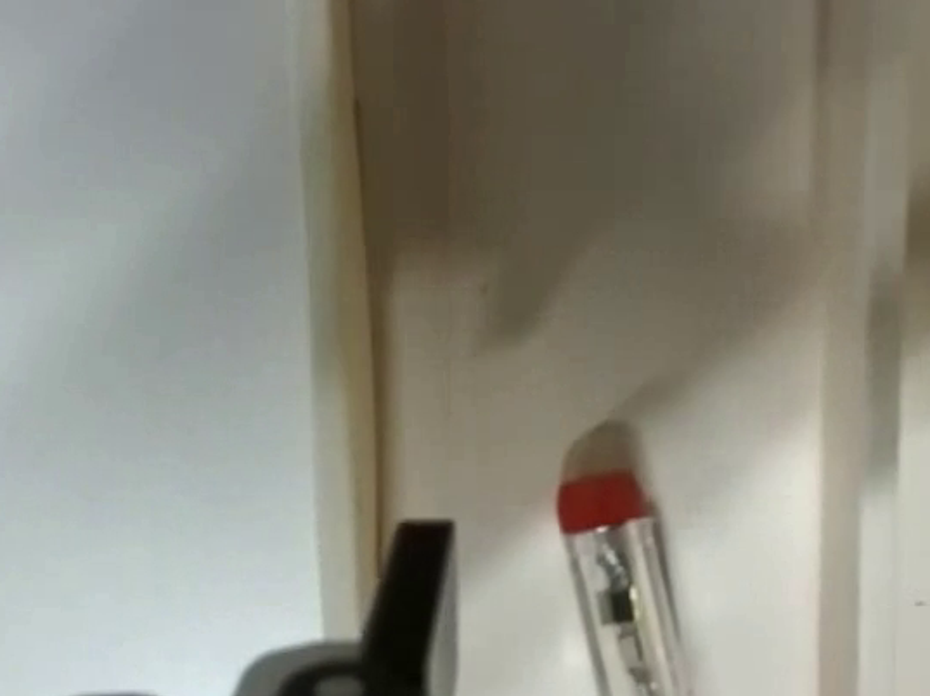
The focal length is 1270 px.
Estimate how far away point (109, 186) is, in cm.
20.8
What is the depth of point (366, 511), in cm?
22.0
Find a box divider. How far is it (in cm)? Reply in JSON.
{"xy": [846, 322], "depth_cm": 22.5}
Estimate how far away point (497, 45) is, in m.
0.212
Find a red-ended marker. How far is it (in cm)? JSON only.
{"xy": [638, 634], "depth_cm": 23.2}
